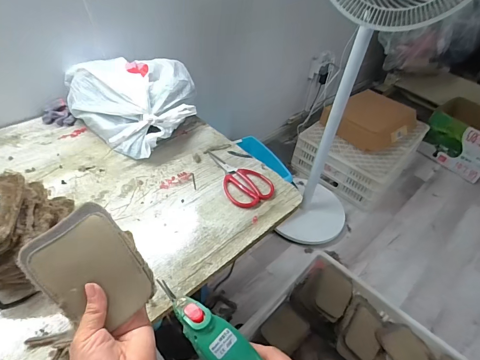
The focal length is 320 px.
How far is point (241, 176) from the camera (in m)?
0.672
